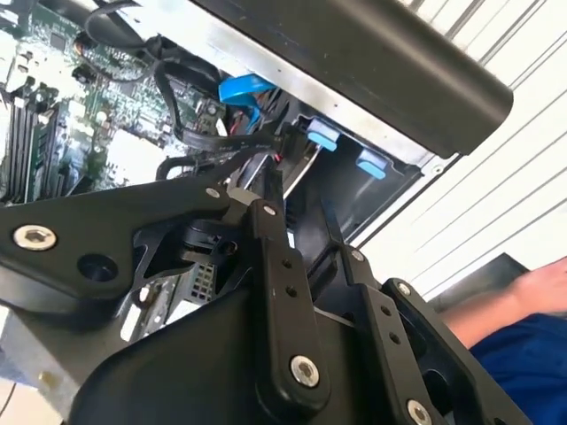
Query: What depth does the camera see the point at 68,367 at, in inches?
Result: Approximately 2.4 in.
Query: Give me the range from the camera to the point at 198,394. [inches]
Result: Roughly 2.4 in from the viewpoint.
Query: The point at 433,165 — depth, in inches?
Result: Maybe 6.7 in.
